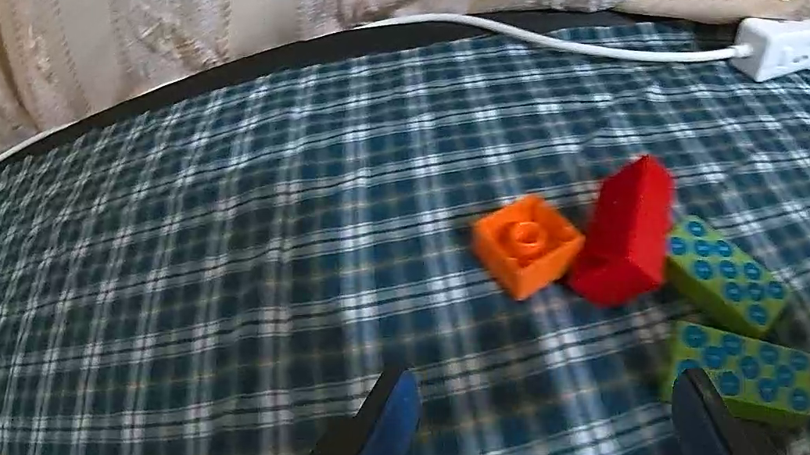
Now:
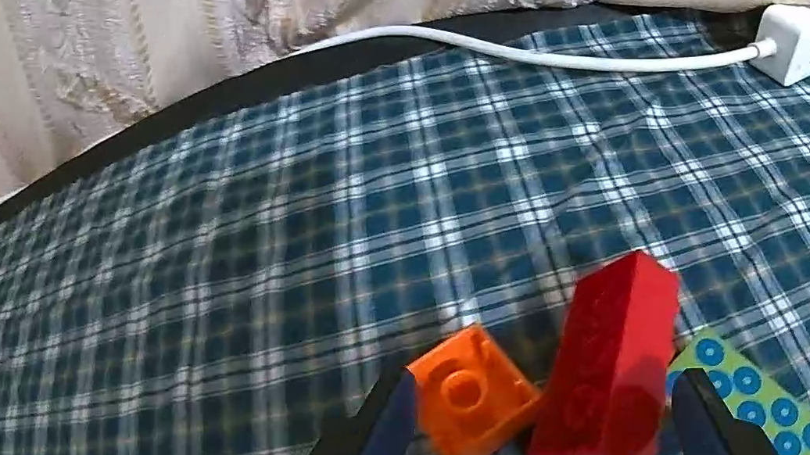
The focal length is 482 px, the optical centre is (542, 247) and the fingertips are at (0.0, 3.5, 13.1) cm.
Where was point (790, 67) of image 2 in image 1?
[761, 67]
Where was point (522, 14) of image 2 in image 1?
[551, 14]
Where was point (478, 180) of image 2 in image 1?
[523, 123]
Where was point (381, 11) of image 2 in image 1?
[436, 1]
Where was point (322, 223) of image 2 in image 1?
[400, 143]
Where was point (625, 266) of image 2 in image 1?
[638, 165]
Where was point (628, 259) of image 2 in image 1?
[640, 161]
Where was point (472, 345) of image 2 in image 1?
[533, 207]
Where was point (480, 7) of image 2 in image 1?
[519, 5]
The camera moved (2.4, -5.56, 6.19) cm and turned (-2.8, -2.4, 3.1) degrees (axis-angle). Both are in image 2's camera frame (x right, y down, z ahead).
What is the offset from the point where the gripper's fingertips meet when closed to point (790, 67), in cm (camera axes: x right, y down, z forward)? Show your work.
In image 1: (761, 67)
Lens distortion: too large to triangulate
Depth ≈ 24.5 cm
Right of the camera ≈ 14.8 cm
Down from the camera ≈ -10.7 cm
From the fingertips = (right, down, depth) - fingertips = (14.8, -10.7, 24.5) - (0.0, 3.5, 13.1) = (14.8, -14.2, 11.4) cm
Would closing now pinch that exact spot? no
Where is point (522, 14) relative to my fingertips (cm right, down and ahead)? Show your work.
In image 1: (551, 14)
Lens distortion: large, but it has little effect on this depth
With the camera's turn undone = (551, 14) rotated by (2.8, 2.4, -3.1) degrees = (558, -17)
Disparity in x = 558 - 522 = 36 px
Pixels from centre = 558 - 542 = 16 px
Depth = (focal length · move right - pixels from centre · move ahead) / disparity = (482 · 2.4 - 16 · 6.19) / 36 = (1156.8 - 99.04) / 36 = 1057.76 / 36 = 29.4 cm
Right of the camera ≈ -1.3 cm
Down from the camera ≈ -15.5 cm
From the fingertips = (right, down, depth) - fingertips = (-1.3, -15.5, 29.4) - (0.0, 3.5, 13.1) = (-1.3, -19.0, 16.3) cm
Would closing now pinch that exact spot? no
